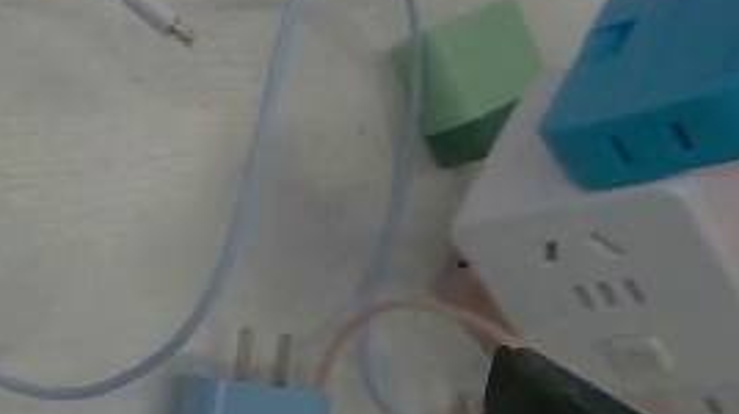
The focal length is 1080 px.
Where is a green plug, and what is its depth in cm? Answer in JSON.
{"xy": [481, 56], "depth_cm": 34.3}
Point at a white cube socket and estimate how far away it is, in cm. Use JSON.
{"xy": [641, 288], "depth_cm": 22.8}
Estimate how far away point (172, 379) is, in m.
0.320
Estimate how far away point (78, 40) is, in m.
0.320
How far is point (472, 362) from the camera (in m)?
0.360
